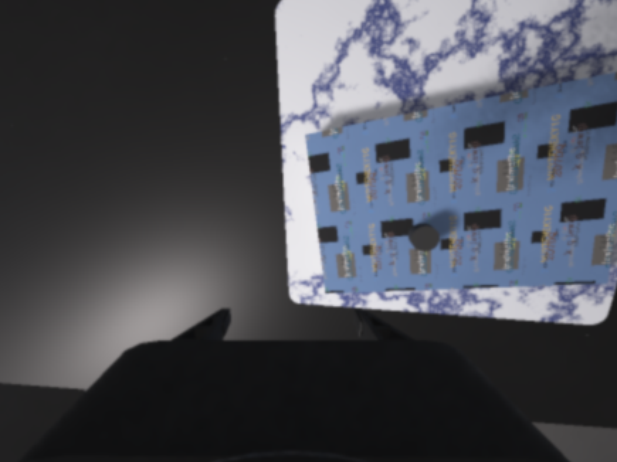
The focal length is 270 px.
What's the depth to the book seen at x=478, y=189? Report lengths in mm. 213 millimeters.
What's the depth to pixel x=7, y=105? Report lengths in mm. 290 millimeters.
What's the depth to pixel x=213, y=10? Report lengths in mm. 235 millimeters.
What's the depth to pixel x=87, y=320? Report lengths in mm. 341 millimeters.
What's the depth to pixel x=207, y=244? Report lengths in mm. 284 millimeters.
